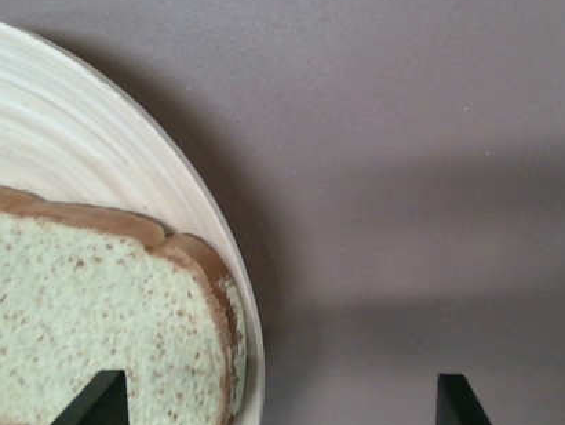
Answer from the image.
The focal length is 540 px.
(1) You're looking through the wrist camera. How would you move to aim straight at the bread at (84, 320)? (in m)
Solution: Move the gripper 0.080 meters to the left and 0.006 meters up.
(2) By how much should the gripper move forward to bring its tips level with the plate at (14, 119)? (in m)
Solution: That'd be 0.057 meters.
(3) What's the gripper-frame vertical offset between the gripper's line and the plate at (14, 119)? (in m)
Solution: Jog 0.082 meters up.
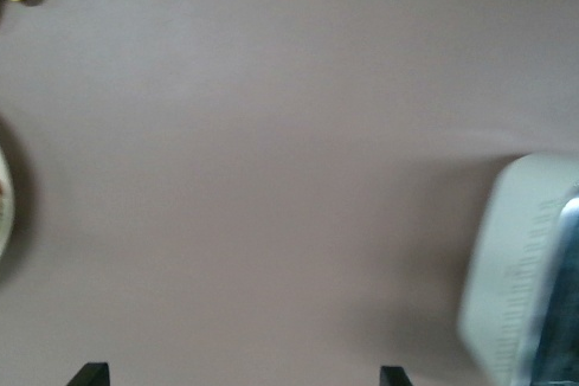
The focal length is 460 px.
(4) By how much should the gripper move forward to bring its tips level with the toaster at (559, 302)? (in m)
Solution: That'd be 0.207 meters.
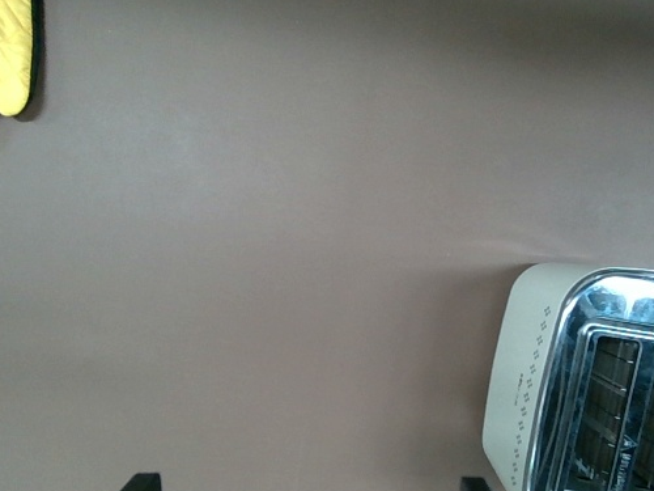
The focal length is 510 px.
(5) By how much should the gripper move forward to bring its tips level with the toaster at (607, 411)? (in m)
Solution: That'd be 0.265 meters.
